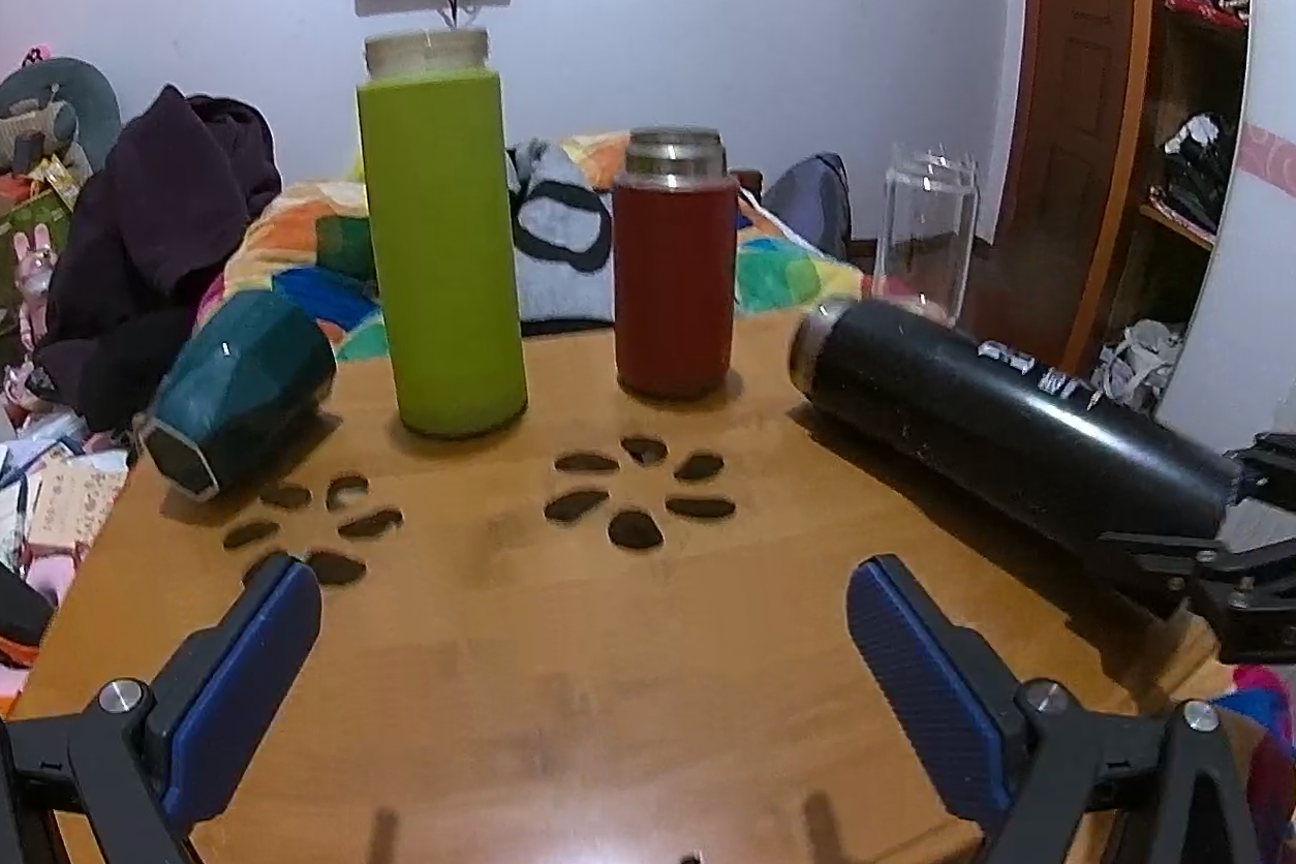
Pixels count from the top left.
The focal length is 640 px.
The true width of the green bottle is 60 mm.
